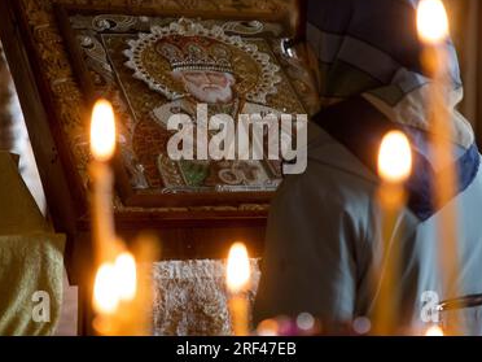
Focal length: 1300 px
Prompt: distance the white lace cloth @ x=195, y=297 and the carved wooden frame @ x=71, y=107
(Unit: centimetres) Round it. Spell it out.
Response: forty-five centimetres

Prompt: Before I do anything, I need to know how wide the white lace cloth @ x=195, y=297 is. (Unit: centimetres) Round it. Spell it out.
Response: twenty-one centimetres

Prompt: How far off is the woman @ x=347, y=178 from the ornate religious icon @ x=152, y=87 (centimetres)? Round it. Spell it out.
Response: eighty-seven centimetres

